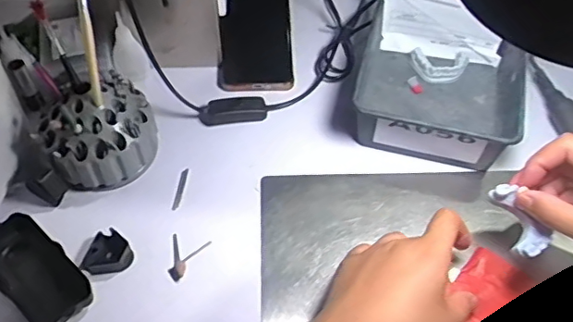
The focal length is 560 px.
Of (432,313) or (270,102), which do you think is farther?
(270,102)

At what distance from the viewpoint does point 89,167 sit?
49.9 centimetres

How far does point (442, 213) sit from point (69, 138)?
32.0cm

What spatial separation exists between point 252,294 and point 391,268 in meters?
0.131

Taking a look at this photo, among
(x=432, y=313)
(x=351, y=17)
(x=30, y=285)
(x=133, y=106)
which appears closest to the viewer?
(x=432, y=313)

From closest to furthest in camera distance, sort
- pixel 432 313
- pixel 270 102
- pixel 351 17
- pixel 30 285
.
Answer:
pixel 432 313 → pixel 30 285 → pixel 270 102 → pixel 351 17

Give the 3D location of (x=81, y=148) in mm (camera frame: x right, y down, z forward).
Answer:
(-179, -11, 492)

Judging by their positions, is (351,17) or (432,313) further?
(351,17)

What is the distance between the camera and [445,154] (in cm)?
54.4

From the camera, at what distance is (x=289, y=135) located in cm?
59.0

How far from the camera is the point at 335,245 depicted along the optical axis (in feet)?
1.645

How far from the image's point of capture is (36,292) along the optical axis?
0.453 meters

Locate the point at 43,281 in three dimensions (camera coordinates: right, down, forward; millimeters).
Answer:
(-197, 98, 458)

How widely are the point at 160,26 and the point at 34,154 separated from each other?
0.177 meters

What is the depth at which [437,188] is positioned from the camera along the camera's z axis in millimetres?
545

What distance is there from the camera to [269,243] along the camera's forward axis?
50.1cm

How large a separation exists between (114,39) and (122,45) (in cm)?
1.0

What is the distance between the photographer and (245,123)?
576 millimetres

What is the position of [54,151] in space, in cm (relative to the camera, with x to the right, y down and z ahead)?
(-20.3, -0.8, 49.3)

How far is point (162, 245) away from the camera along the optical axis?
19.54 inches

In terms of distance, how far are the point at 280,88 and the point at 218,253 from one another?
19.8 centimetres

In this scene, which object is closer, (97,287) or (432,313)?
(432,313)

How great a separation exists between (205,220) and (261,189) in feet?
0.195
